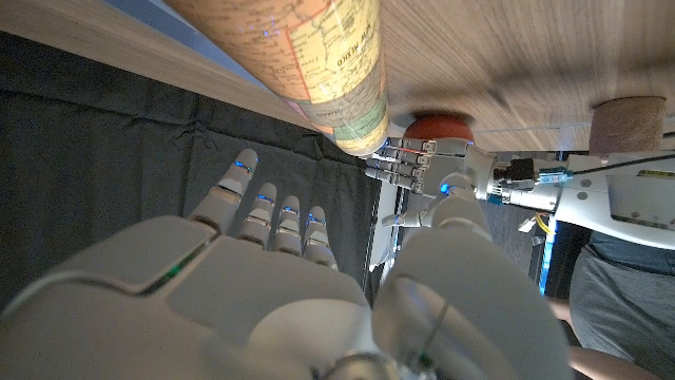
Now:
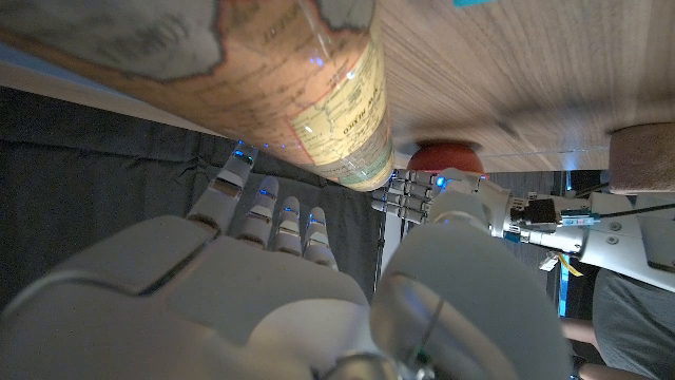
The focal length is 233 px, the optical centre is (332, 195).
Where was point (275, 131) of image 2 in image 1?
[277, 45]
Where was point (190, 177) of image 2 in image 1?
[188, 141]
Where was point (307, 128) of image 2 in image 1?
[304, 47]
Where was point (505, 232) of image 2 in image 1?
[489, 195]
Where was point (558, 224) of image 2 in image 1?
[535, 181]
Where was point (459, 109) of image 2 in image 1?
[453, 74]
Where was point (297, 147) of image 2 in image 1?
[296, 72]
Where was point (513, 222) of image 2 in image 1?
[495, 182]
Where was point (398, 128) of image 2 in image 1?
[394, 94]
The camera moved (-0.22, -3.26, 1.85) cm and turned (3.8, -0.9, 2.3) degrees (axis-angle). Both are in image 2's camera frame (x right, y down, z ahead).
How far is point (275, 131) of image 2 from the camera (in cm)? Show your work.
Same point in image 1: (277, 45)
Lens distortion: small, but non-square pixels can throw off triangulation
Depth ≈ 9.9 cm
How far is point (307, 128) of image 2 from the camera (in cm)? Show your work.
Same point in image 1: (304, 47)
Lens distortion: small, but non-square pixels can throw off triangulation
Depth ≈ 10.3 cm
